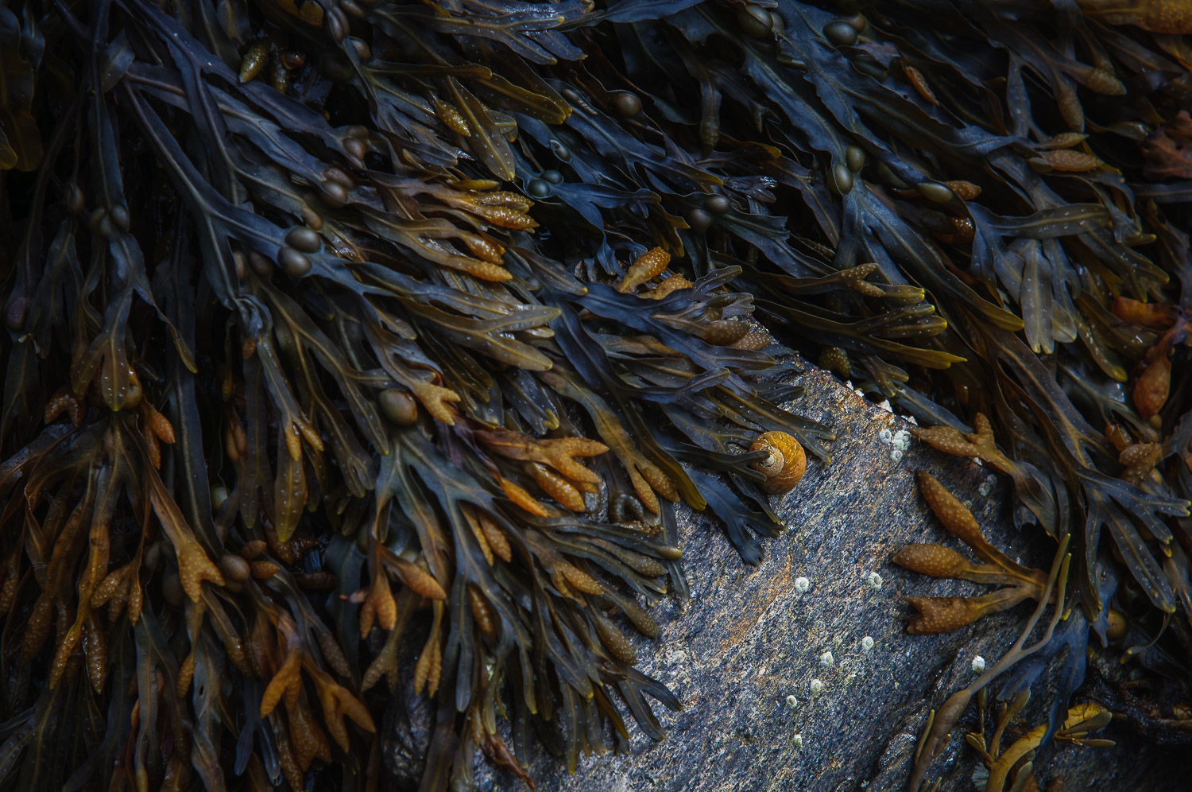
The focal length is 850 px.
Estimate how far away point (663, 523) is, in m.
0.212
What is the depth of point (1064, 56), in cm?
25.0
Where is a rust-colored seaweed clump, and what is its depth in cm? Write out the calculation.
Position in the image: (962, 568)
Edges: (919, 471), (988, 613)
Size in pixels = √((988 − 919)² + (613 − 471)²) = 158 px
Actual size ≈ 4.2 cm
Depth = focal length × actual size / size in pixels = 850 × 4.2 / 158 = 22.6 cm
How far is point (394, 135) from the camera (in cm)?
20.1
